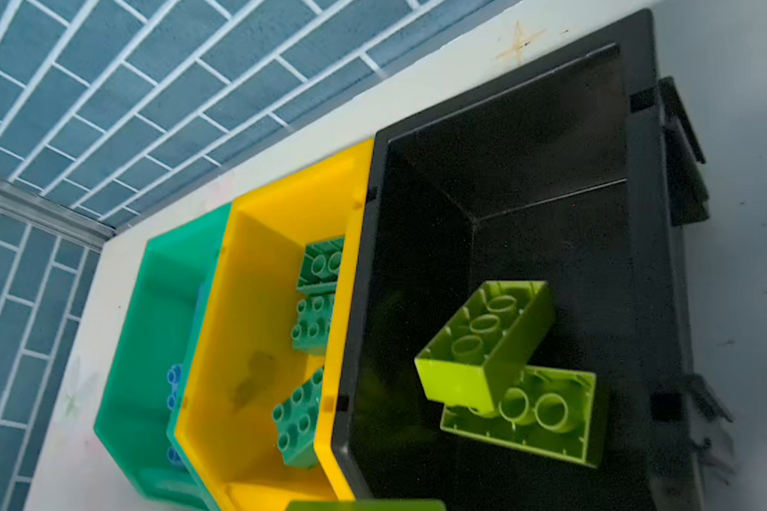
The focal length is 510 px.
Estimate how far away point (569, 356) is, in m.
0.226
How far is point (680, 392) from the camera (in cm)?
12.7
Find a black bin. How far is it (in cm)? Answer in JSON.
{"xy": [541, 177], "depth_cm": 24.7}
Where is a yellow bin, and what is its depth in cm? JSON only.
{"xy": [250, 368], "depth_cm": 31.2}
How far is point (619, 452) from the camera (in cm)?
20.1
